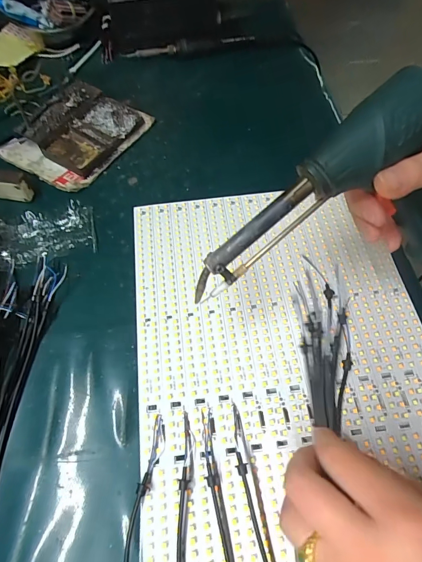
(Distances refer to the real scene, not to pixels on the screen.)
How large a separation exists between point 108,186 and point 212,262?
220 millimetres

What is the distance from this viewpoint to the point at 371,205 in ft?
0.783

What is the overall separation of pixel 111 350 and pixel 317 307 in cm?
18.0

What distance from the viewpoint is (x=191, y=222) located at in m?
0.343

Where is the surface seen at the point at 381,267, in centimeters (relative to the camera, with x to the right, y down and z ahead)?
(15.5, -1.2, 31.6)

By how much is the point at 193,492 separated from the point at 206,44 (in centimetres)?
53.0

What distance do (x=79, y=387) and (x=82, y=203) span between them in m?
0.191

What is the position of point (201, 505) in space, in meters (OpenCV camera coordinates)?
(-0.006, 0.147, 0.231)

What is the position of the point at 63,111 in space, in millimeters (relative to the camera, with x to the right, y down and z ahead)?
(-174, -200, 410)

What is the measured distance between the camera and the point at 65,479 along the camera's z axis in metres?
0.254

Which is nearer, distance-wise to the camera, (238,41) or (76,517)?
(76,517)

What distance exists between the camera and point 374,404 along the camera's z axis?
25.9 cm

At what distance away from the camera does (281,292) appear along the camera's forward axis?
0.305 meters

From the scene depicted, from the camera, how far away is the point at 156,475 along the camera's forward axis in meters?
0.239

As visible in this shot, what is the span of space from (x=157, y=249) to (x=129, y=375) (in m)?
0.115

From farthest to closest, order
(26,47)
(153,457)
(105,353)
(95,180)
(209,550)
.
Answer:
(26,47) > (95,180) > (105,353) > (153,457) > (209,550)

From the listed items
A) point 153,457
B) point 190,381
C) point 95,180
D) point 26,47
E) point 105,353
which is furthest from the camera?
point 26,47

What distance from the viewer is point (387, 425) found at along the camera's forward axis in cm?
25.2

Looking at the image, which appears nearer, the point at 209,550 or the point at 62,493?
the point at 209,550

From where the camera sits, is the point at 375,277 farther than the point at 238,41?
No

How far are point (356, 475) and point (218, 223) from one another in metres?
0.235

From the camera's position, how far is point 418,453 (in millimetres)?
243

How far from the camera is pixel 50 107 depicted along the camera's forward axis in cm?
40.6
